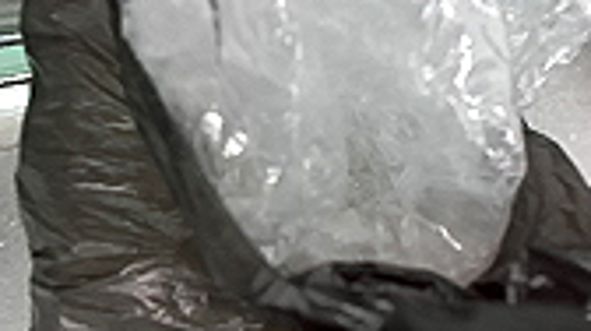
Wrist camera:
Q: Say the depth of the surface at (142, 237).
1) 0.150 metres
2) 0.072 metres
A: 1
Q: how far is the surface at (153, 301) from the surface at (163, 237) in real life
1) 0.007 metres
2) 0.017 metres
3) 0.011 metres
4) 0.028 metres
A: 4
Q: What's the camera depth reading for the surface at (153, 301)?
1) 0.077 metres
2) 0.042 metres
3) 0.142 metres
4) 0.264 metres
A: 3
Q: depth from camera for the surface at (163, 237)
1) 0.081 metres
2) 0.024 metres
3) 0.044 metres
4) 0.151 metres
A: 4
